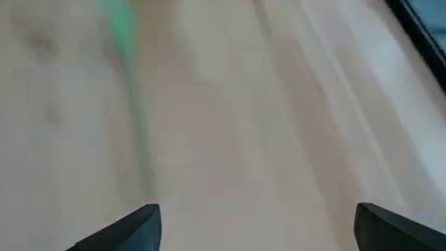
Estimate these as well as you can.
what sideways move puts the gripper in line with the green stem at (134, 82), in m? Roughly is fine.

Left 0.10 metres.

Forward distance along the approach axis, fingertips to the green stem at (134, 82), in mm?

248 millimetres.

